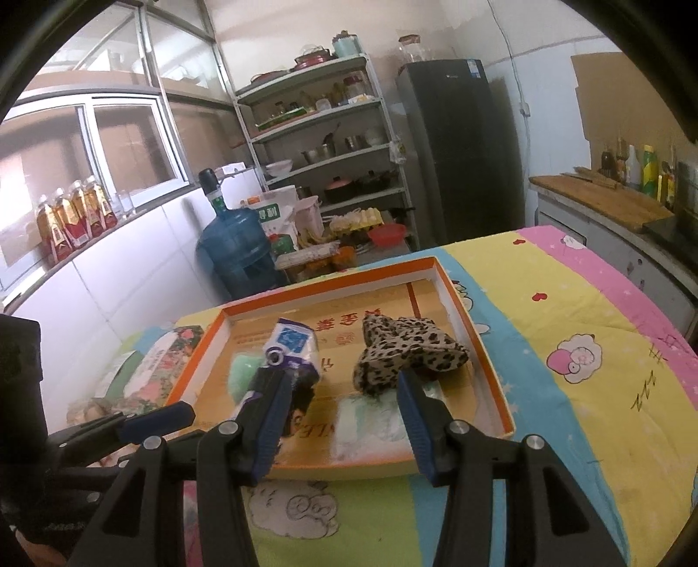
Does the gap between the lens and the surface at (217,296) exceed 550 mm? Reply YES or NO.
Answer: YES
How far away does the surface at (355,104) sit from the point where this was shot? (Unit: millimetres)
Answer: 1485 mm
Does the surface at (376,518) or the surface at (354,412) sit farther from the camera?
Answer: the surface at (354,412)
